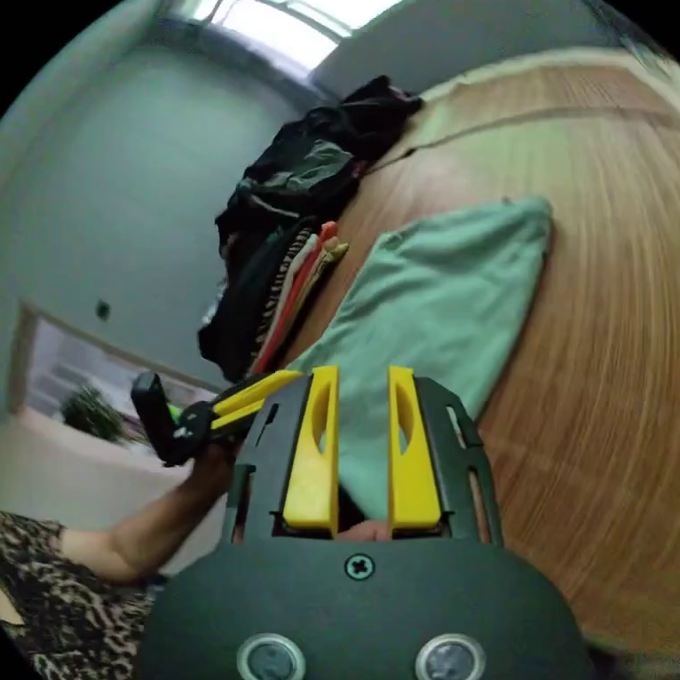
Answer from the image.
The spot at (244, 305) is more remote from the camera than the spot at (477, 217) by 30.7 centimeters.
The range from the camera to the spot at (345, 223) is 73.5 centimeters.
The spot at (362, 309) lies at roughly 42.0 centimeters from the camera.
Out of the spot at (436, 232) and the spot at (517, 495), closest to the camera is the spot at (517, 495).
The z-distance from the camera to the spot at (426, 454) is 7.0 centimeters.
